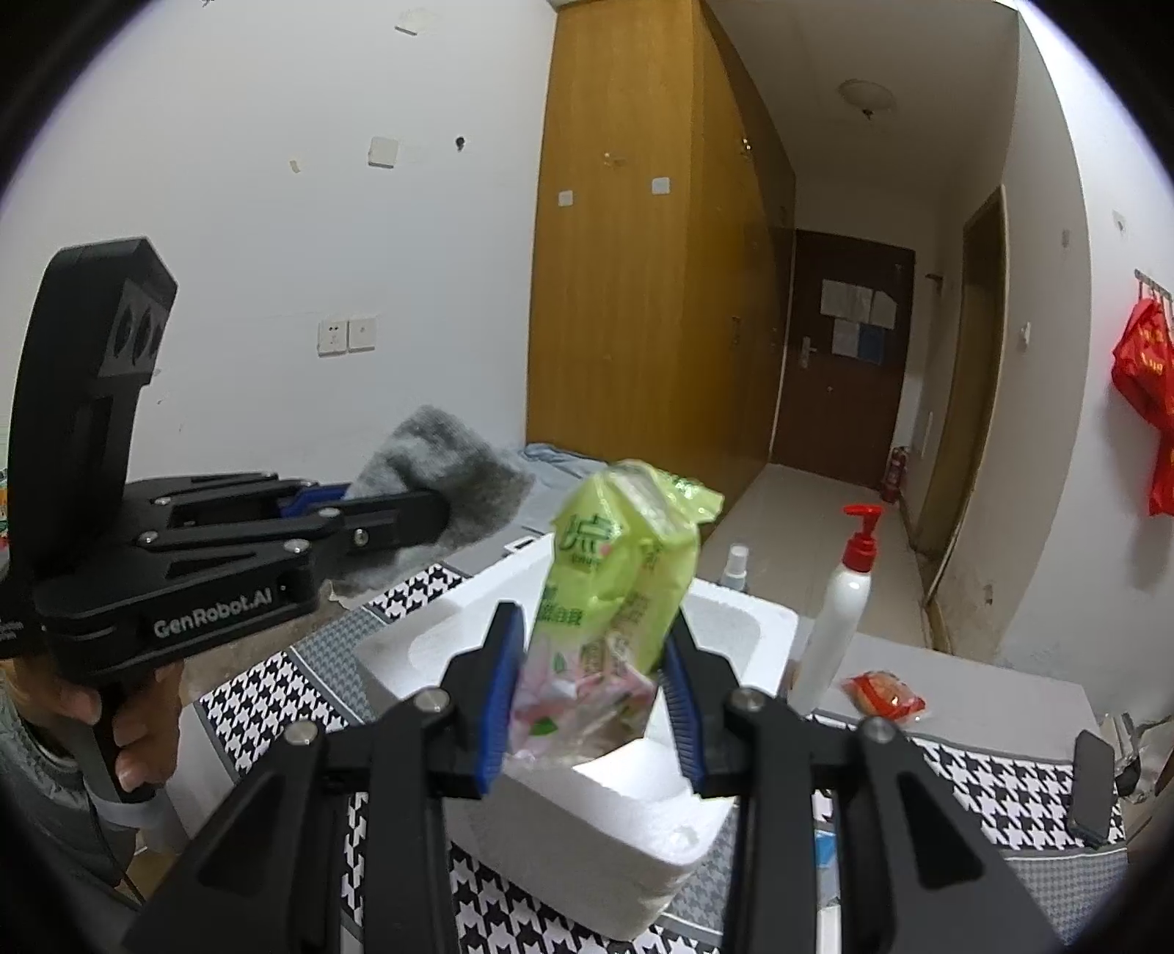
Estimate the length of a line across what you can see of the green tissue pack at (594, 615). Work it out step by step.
True size ≈ 3.0 cm
Edges: (540, 597), (664, 640)
Apparent size = √((664 − 540)² + (640 − 597)²) = 131 px
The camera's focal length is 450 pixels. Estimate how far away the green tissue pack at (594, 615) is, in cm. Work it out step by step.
Distance = focal length × true size ÷ apparent size = 450 × 3.0 ÷ 131 = 10.3 cm
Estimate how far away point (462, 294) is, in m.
1.27
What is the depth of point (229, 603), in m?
0.08
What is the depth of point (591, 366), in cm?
151.6
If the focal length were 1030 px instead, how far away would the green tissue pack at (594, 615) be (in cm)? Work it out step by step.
Distance = focal length × true size ÷ apparent size = 1030 × 3.0 ÷ 131 = 23.6 cm
